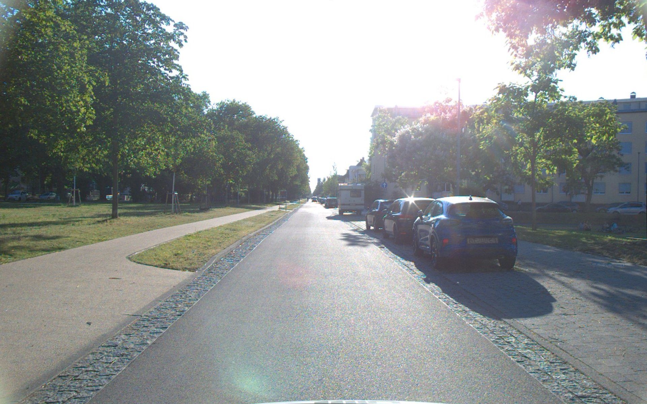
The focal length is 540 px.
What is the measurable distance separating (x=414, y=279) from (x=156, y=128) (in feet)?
58.3

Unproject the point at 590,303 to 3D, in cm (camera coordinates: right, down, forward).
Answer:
(383, 147, 796)

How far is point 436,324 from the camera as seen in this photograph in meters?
6.78

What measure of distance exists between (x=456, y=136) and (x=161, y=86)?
1602 cm

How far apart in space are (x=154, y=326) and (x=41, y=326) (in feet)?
4.12

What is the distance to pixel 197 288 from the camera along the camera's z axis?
9272 mm

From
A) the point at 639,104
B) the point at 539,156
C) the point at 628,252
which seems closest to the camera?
the point at 628,252

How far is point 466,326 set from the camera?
6.64 meters

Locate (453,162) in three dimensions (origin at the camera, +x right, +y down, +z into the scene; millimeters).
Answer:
(6659, -1853, 29187)

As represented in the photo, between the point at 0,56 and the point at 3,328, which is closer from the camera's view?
the point at 3,328

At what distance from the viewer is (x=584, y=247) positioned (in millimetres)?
14885

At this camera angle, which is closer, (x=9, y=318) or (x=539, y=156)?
(x=9, y=318)

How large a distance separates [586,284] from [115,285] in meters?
8.10

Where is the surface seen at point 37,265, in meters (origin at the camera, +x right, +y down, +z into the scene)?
(-5.65, 1.24, 10.54)

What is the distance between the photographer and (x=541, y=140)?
22.7m

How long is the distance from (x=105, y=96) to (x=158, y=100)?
1.95 metres

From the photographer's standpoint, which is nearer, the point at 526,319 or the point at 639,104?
the point at 526,319

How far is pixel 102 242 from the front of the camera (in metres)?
15.4

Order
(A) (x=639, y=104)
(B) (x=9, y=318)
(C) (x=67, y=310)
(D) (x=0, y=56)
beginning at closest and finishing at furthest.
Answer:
(B) (x=9, y=318) < (C) (x=67, y=310) < (D) (x=0, y=56) < (A) (x=639, y=104)

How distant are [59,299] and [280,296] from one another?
10.5 feet

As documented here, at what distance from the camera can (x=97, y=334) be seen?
6.19 metres

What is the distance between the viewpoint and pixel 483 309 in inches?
309

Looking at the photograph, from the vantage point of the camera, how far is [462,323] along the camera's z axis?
6864 mm
